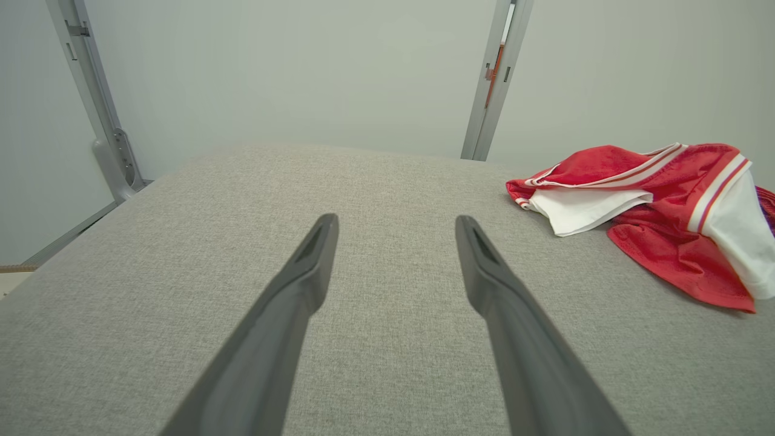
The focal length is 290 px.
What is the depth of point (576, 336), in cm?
22.5
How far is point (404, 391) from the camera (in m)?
0.187
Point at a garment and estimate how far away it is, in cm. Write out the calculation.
Location: (676, 191)
Opposite edges: (632, 257), (684, 145)
Size in pixels = sqrt((684 - 632)^2 + (257 - 145)^2) = 123 px
Real size ≈ 12.8 cm
Depth = focal length * real size / size in pixels = 290 * 12.8 / 123 = 30.2 cm
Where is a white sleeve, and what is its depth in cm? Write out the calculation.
Location: (577, 209)
Opposite edges: (589, 189), (589, 229)
Size in pixels = 229 - 189 = 40 px
Real size ≈ 4.7 cm
Depth = focal length * real size / size in pixels = 290 * 4.7 / 40 = 34.1 cm
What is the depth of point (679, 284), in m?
0.263
